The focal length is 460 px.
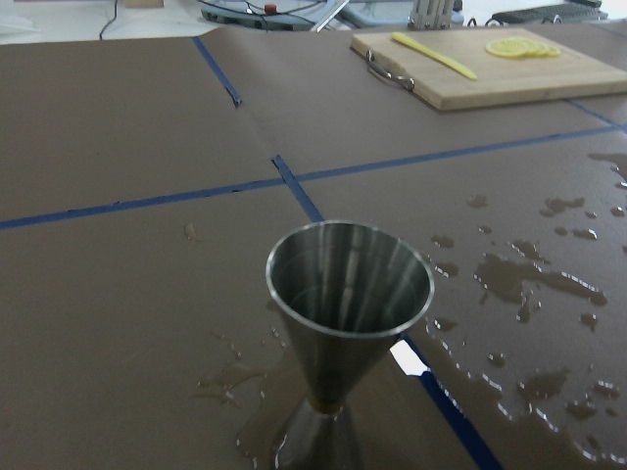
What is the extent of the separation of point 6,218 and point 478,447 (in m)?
0.33

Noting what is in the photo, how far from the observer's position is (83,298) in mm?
267

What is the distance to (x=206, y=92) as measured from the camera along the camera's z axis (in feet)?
1.66

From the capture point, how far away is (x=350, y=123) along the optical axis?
470 mm

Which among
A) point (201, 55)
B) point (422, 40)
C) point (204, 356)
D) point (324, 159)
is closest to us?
point (204, 356)

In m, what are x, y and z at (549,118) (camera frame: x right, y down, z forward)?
(0.267, -0.135, 0.517)

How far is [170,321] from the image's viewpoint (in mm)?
258

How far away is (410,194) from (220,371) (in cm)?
21.7

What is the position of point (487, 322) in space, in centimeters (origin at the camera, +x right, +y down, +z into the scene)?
(10.4, 5.1, 27.4)

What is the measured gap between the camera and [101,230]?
12.34 inches

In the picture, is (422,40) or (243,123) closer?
(243,123)

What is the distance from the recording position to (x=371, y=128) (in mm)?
464

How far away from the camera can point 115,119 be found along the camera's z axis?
438mm

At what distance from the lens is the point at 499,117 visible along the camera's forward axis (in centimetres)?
50.9

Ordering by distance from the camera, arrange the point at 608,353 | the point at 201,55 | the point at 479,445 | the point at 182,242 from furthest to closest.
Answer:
the point at 201,55 > the point at 182,242 > the point at 608,353 > the point at 479,445

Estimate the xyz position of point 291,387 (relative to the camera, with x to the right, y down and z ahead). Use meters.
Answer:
(-0.011, 0.076, 0.231)

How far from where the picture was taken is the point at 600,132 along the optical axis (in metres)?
0.50

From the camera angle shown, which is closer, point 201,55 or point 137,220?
point 137,220

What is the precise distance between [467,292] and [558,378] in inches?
2.79

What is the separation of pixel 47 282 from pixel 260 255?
0.423 ft

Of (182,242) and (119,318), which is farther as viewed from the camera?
(182,242)

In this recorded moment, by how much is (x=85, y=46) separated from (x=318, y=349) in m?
0.60

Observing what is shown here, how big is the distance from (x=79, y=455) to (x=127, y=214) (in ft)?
0.57
